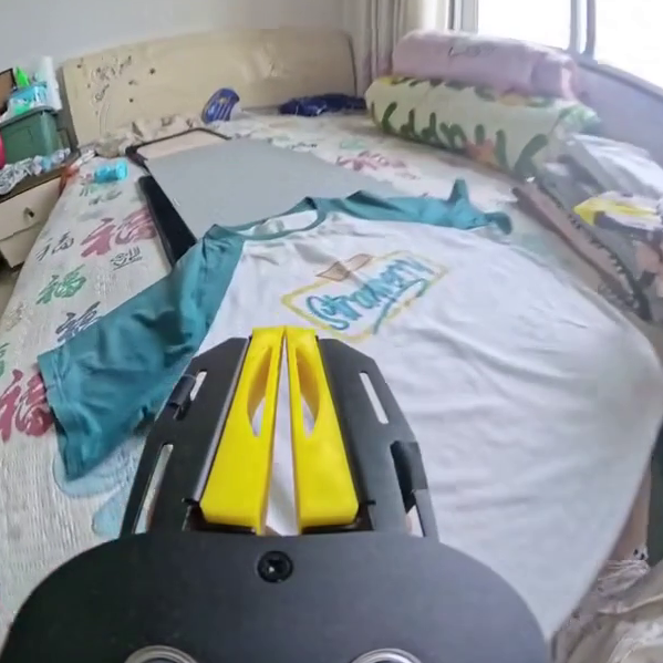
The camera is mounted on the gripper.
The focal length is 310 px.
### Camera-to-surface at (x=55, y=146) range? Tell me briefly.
Estimated at 2.152 metres.

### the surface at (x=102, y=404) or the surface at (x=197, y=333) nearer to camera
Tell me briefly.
I'd say the surface at (x=102, y=404).

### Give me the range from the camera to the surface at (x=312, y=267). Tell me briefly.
Close to 0.758 metres.

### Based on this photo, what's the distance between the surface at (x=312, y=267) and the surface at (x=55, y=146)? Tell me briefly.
Somewhere around 3.712 metres.

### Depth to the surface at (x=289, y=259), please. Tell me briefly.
It's 0.784 metres away.

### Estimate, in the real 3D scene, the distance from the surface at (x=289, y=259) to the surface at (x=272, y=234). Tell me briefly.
That's roughly 0.146 metres.

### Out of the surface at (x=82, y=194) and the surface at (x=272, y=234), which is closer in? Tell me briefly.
Going with the surface at (x=272, y=234).

